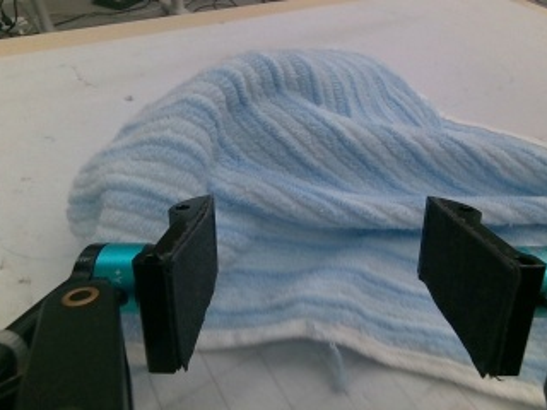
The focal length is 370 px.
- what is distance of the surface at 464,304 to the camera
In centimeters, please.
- 8.2 cm.
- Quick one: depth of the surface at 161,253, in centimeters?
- 7.3 cm.
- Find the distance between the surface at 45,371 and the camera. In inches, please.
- 2.0 in.
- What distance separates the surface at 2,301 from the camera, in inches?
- 6.1 in.
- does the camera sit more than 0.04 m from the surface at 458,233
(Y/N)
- Y.
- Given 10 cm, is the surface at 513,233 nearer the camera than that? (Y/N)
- N.
